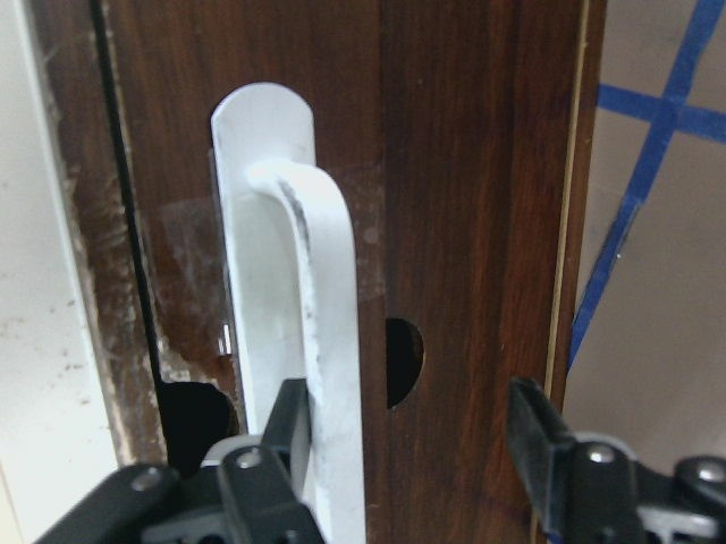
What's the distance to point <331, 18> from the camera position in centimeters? 15.1
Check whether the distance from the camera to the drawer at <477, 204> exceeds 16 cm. Yep
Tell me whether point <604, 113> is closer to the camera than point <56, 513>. Nope
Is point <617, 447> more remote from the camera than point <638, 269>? Nope
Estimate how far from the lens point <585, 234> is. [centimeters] 24.4
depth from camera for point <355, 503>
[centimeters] 15.5
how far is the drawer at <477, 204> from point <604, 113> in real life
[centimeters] 7.4
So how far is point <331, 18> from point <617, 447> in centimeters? 13.2
